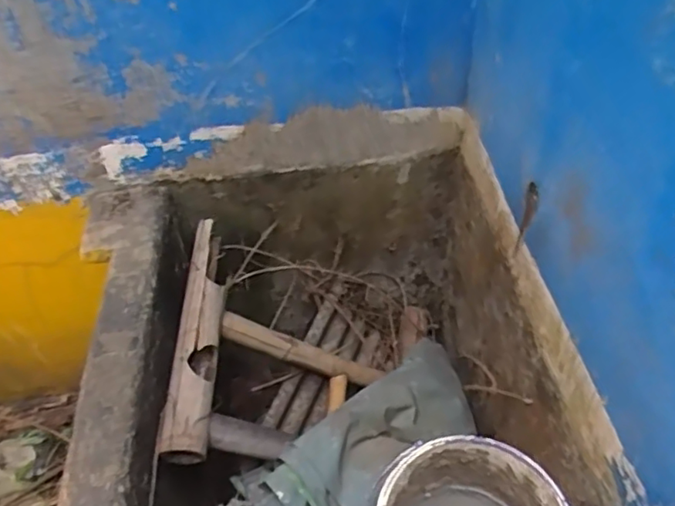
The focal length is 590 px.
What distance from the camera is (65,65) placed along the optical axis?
1001 mm

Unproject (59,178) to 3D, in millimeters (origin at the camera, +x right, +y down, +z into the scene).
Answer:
(-560, -150, 1184)

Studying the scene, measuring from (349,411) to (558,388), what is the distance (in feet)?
1.257

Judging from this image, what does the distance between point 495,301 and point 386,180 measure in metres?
0.359

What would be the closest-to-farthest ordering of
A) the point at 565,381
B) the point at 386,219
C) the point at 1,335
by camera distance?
the point at 565,381, the point at 386,219, the point at 1,335

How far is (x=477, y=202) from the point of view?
1178 millimetres

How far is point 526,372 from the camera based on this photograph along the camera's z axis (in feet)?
3.326

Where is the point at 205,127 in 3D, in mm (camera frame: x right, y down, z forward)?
(-258, -245, 1150)

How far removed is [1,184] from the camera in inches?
46.19

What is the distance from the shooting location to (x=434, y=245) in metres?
1.489

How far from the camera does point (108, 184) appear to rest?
1210mm

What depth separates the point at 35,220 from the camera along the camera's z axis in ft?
4.124

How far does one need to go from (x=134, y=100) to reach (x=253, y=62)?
231mm

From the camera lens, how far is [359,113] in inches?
45.85

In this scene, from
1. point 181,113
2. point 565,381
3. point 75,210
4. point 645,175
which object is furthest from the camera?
point 75,210

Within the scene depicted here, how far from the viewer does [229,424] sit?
41.19 inches

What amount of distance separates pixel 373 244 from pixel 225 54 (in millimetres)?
601

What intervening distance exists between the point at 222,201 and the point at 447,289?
2.237 feet

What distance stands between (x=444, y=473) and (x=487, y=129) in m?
0.646

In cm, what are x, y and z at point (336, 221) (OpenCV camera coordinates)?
(-0.2, -7.3, 136.6)

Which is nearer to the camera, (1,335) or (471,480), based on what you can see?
(471,480)

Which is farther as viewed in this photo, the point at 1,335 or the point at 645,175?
the point at 1,335

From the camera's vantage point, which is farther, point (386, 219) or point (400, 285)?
point (400, 285)
